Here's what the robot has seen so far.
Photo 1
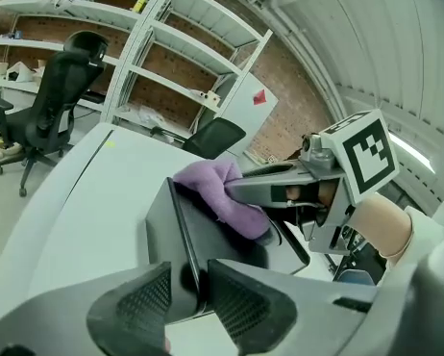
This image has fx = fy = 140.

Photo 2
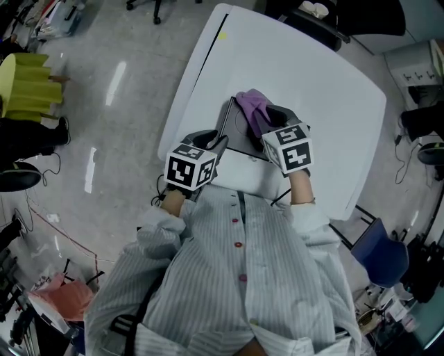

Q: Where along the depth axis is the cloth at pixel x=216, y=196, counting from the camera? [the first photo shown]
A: about 17.9 cm
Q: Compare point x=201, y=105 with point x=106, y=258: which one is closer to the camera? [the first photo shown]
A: point x=106, y=258
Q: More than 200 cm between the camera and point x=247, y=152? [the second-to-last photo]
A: yes
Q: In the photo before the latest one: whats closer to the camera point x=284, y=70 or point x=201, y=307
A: point x=201, y=307
